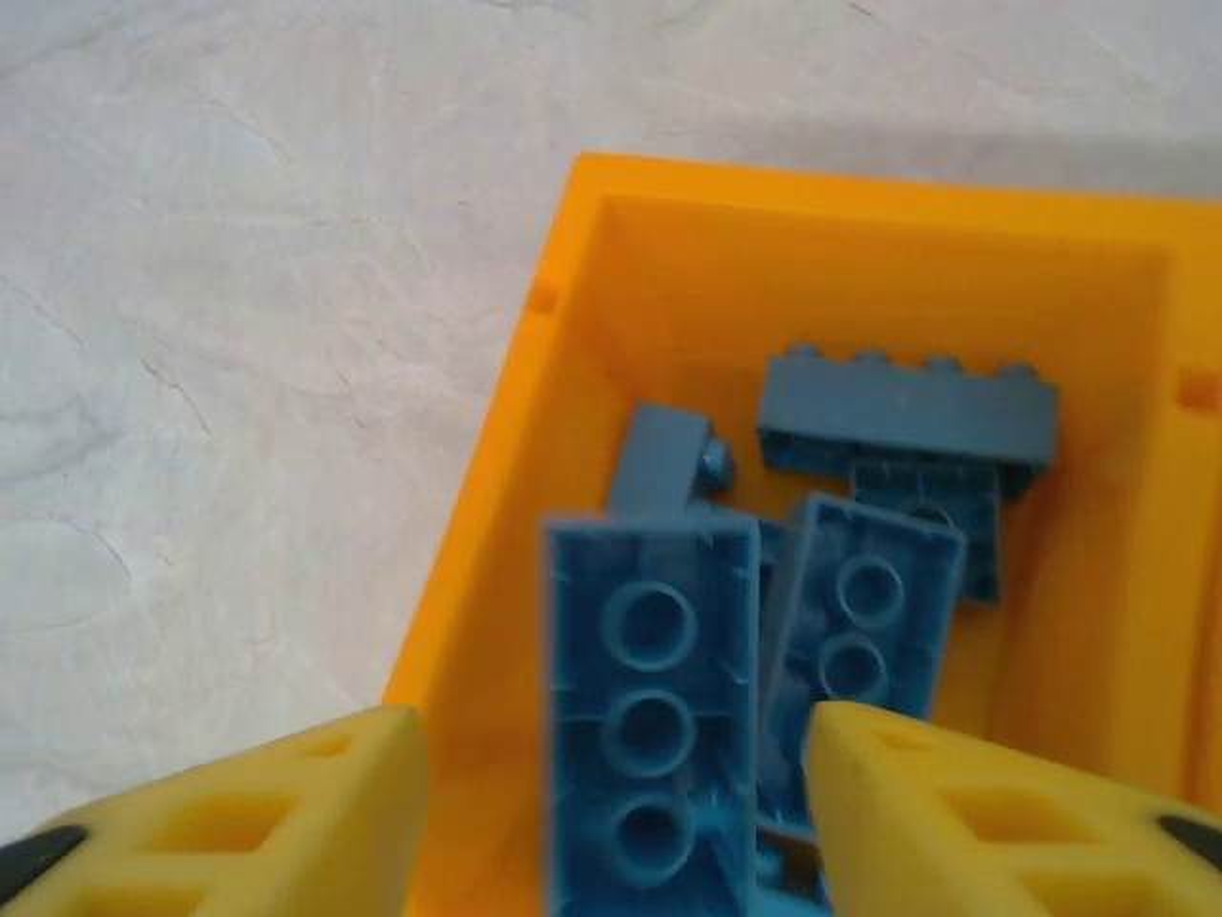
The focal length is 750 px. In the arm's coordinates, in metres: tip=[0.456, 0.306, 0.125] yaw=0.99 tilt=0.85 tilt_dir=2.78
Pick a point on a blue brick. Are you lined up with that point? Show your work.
Blue brick: at (867, 577)
Where the gripper would land, going straight down: (716, 744)
Error right in the picture ≈ 0.038 m
Error up in the picture ≈ 0.031 m
Picture right, in the arm's axes = (cos(yaw), sin(yaw)) = (cos(0.99), sin(0.99)) = (0.549, 0.836)
Picture up, in the arm's axes = (-sin(yaw), cos(yaw)) = (-0.836, 0.549)
Move = error right · picture right + error up · picture up = 0.038 · (0.549, 0.836) + 0.031 · (-0.836, 0.549) = (-0.005, 0.049) m
Goal = tip + move = (0.456, 0.306) + (-0.005, 0.049) = (0.451, 0.355) m
Distance to move = √((-0.005)² + 0.049²) = 0.049 m
Lined up (within 0.02 m)? 0.049 ≥ 0.02, so no
